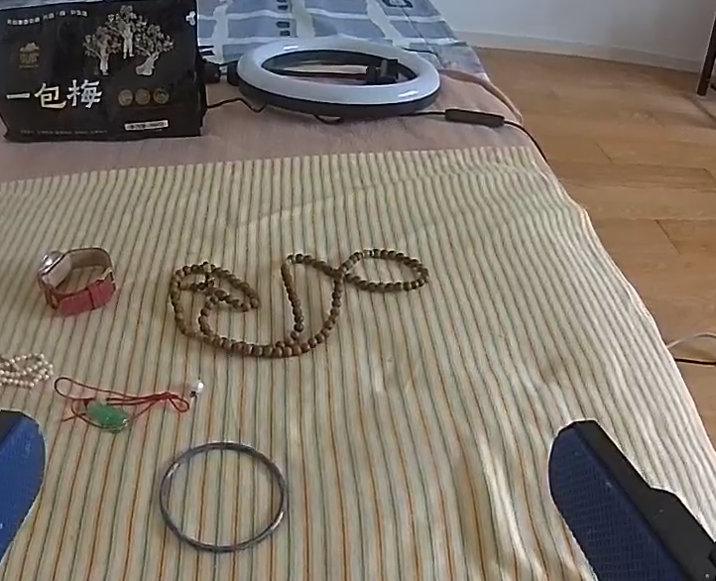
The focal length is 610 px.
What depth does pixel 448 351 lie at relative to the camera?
416 mm

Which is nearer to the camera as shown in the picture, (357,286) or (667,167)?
(357,286)

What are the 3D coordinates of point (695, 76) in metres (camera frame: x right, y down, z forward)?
(1.289, -0.759, 1.934)

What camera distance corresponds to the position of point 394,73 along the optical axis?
0.745 metres

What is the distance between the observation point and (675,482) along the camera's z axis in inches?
13.43

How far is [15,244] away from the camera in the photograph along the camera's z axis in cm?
46.1

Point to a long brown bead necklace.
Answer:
[297, 290]

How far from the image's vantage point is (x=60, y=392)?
35.9 cm

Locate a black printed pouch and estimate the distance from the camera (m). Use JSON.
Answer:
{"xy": [101, 66], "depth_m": 0.570}

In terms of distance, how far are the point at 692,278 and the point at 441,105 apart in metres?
0.661

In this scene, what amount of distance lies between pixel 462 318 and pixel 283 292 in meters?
0.133

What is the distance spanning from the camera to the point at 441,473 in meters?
0.342

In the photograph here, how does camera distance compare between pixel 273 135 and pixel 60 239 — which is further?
pixel 273 135

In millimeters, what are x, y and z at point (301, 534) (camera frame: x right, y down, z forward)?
(-27, 131, 307)

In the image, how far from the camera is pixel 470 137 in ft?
2.156

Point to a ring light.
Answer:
(337, 76)

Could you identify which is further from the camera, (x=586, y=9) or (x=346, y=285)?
(x=586, y=9)

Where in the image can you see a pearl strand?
(0,369)

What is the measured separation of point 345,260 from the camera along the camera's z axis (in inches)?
18.82

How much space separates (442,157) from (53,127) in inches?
16.62

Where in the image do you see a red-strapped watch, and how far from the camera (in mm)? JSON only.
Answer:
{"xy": [79, 280], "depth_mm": 439}

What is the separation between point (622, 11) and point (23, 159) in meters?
1.976

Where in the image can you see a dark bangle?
[223,498]
